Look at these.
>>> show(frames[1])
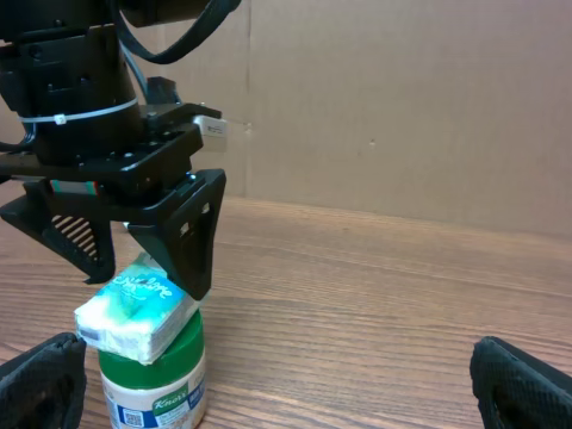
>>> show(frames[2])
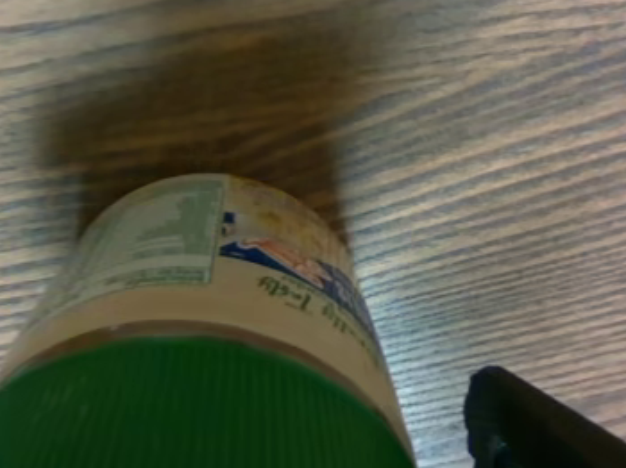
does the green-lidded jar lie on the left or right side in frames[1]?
left
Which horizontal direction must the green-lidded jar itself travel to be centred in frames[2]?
right
